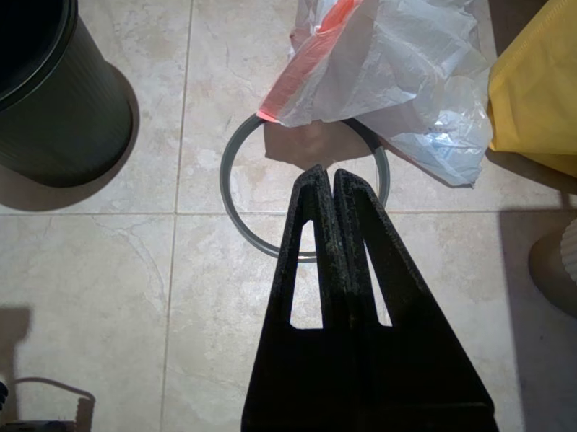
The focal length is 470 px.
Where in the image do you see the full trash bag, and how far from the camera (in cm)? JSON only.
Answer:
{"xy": [396, 63], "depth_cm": 53.0}

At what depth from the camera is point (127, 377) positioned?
648 millimetres

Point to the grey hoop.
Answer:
[239,214]

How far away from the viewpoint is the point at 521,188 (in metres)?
0.702

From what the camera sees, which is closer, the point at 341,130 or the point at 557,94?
the point at 557,94

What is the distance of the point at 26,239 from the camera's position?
0.705m

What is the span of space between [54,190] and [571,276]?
74.3 centimetres

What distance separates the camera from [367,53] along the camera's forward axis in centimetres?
47.3

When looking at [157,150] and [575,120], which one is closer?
[575,120]

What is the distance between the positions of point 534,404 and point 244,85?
632mm

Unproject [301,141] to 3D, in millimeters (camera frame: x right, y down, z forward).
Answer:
(19, -118, 732)

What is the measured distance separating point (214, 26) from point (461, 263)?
0.557 meters

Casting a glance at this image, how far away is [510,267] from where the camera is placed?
67.4 cm

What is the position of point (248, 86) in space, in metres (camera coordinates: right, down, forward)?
(-0.067, -0.213, 0.757)

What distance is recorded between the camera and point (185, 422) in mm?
630

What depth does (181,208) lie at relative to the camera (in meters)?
0.710

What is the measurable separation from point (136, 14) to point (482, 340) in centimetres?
76.2

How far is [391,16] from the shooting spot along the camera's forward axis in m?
0.591
